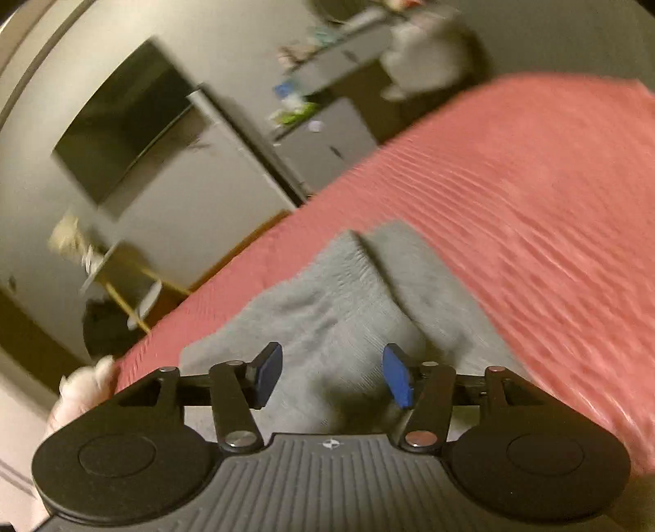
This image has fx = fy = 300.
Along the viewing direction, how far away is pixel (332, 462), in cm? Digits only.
5.1

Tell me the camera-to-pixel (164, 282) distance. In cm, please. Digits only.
195.2

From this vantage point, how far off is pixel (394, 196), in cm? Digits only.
43.8

